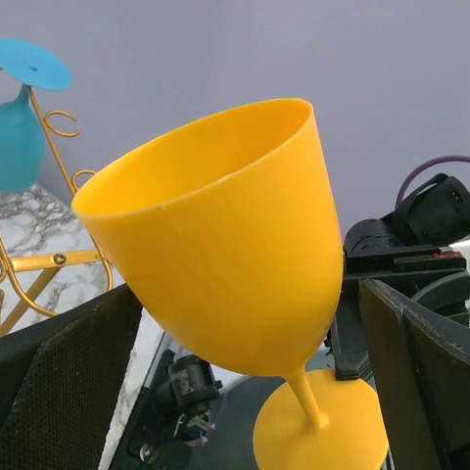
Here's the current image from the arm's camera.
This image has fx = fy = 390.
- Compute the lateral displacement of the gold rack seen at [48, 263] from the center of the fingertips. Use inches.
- 6.7 inches left
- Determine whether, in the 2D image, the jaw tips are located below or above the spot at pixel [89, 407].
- above
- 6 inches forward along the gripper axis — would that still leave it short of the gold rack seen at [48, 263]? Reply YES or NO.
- NO
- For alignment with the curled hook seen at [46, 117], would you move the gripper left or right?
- left
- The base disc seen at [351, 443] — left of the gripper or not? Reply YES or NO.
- NO
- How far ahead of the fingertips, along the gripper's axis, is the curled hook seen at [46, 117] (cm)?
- roughly 26.7 centimetres
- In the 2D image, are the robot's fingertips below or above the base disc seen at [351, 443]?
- above
